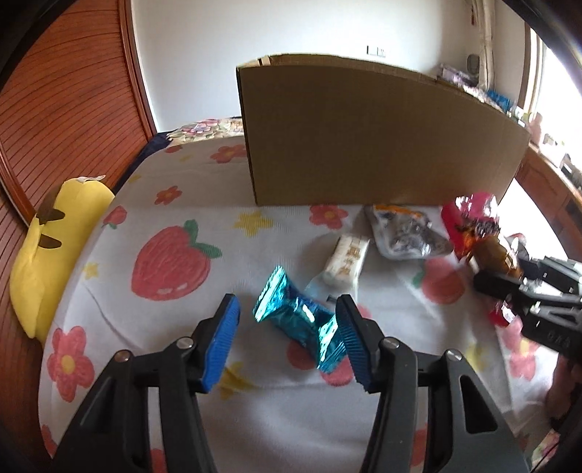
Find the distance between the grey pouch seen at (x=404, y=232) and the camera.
15.5 centimetres

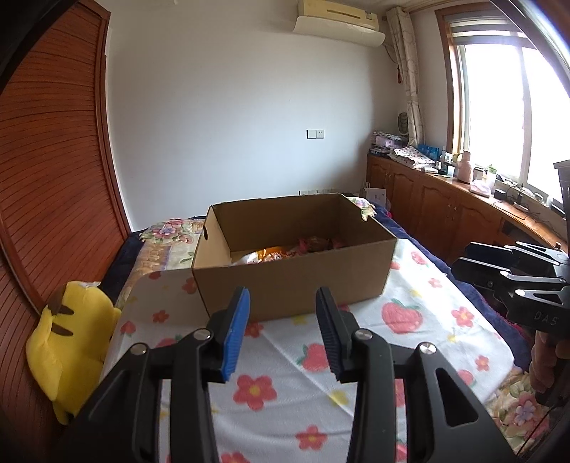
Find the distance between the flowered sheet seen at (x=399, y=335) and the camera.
28.3 centimetres

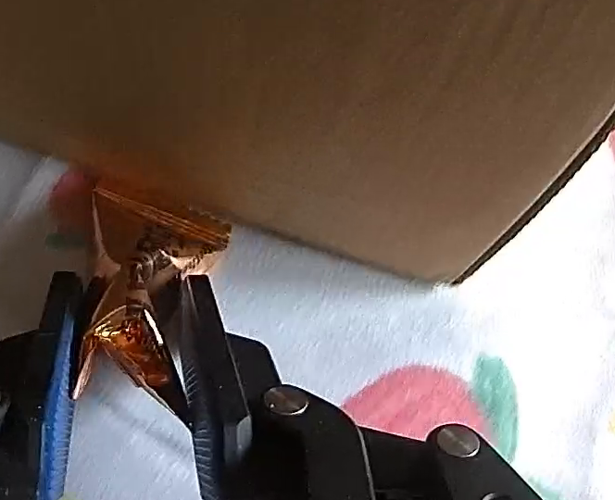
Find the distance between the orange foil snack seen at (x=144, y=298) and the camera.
11.0 centimetres

